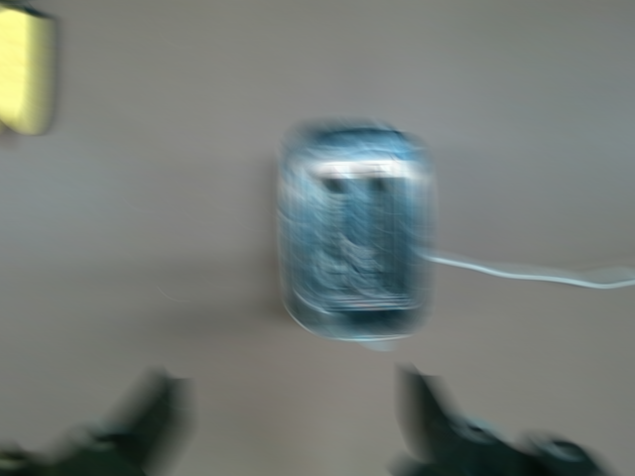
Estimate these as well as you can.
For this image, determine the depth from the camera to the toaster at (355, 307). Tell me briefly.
45.2 centimetres from the camera.
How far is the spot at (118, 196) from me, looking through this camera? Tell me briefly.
61.2 centimetres, roughly.
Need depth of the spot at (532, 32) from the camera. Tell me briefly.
Roughly 59.4 centimetres.
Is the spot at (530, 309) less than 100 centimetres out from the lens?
Yes.
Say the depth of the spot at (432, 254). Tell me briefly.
It's about 62.8 centimetres away.
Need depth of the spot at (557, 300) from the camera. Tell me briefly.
Close to 63.9 centimetres.
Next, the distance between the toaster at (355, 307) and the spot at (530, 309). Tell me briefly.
It comes to 36.5 centimetres.
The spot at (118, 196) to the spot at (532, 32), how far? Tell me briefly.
~70.3 centimetres
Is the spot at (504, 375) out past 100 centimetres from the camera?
No.
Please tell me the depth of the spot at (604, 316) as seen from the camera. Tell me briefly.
Close to 64.2 centimetres.
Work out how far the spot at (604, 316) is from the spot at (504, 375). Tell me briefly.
About 19.5 centimetres, straight-line.
